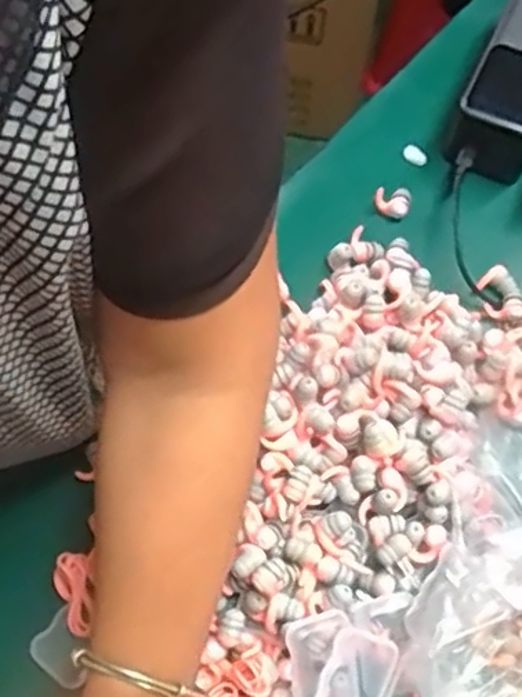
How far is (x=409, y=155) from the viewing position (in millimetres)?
546

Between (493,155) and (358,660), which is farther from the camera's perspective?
(493,155)

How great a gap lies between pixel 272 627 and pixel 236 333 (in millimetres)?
181

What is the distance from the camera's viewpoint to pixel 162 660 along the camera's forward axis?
317mm

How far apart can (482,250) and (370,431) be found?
185mm

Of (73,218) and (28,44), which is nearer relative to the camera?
(28,44)

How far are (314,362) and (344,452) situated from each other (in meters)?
0.053

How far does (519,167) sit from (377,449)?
22.6cm

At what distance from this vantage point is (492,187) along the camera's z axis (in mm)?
542

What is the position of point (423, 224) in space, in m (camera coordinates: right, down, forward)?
(0.104, -0.078, 0.517)

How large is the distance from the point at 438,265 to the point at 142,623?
299mm

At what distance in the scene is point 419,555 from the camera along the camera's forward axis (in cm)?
41.5

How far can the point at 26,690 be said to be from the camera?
0.405m

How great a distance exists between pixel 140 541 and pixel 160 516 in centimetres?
1.5

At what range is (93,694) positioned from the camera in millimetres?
315

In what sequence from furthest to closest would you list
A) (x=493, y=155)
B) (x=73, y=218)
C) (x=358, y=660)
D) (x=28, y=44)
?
(x=493, y=155) → (x=358, y=660) → (x=73, y=218) → (x=28, y=44)

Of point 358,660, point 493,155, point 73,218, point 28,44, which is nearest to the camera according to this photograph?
point 28,44

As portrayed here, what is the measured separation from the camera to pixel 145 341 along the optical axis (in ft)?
0.999

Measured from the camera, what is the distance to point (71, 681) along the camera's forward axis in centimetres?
39.7

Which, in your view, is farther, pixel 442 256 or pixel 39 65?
pixel 442 256

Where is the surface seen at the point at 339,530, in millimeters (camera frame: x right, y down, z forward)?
(40, 95, 395)

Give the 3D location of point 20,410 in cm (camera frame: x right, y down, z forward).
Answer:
(-10.7, 2.8, 33.8)

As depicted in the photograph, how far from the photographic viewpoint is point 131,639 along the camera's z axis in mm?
316
